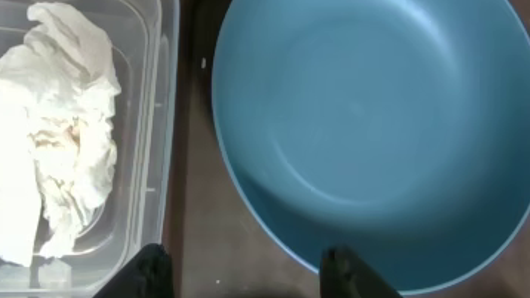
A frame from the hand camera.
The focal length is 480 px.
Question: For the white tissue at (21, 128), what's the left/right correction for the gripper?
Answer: I'd say 93 millimetres to the left.

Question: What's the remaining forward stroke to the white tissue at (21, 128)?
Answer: Something like 105 millimetres.

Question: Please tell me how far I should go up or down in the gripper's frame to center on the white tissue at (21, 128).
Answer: It's 27 millimetres down in the gripper's frame.

